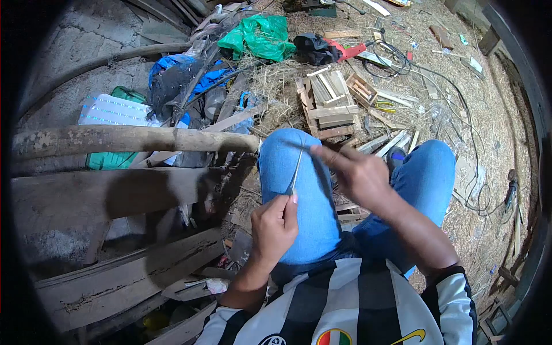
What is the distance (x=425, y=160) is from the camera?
280mm

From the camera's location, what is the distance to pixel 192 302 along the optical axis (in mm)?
922

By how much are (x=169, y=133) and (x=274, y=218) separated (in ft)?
1.451

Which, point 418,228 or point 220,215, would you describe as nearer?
point 418,228

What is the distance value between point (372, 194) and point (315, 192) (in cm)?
10.9

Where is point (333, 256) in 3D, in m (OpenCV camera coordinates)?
(0.130, 0.202, 0.408)

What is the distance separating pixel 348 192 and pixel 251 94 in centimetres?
67.9

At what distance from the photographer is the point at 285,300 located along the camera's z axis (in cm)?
27.6

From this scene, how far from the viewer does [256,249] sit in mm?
295

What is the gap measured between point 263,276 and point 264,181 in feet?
0.621

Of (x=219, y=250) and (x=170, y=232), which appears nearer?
(x=170, y=232)

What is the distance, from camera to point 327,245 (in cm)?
39.1

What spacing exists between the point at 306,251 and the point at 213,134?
1.675 feet

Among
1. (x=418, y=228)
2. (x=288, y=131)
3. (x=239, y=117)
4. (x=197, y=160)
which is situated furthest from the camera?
(x=197, y=160)

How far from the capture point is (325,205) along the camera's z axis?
35.4 centimetres

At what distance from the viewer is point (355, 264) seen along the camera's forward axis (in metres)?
0.345

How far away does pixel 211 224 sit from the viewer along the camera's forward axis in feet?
2.925

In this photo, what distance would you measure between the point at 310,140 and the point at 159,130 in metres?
0.467

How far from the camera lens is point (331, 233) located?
0.393m

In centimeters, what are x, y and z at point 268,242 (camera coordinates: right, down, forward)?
(-2.3, 10.6, 27.5)

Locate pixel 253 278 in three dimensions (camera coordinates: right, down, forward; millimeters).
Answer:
(-58, 196, 301)

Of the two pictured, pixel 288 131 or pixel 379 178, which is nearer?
pixel 379 178

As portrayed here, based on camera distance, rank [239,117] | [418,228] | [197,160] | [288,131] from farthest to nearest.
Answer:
1. [197,160]
2. [239,117]
3. [288,131]
4. [418,228]
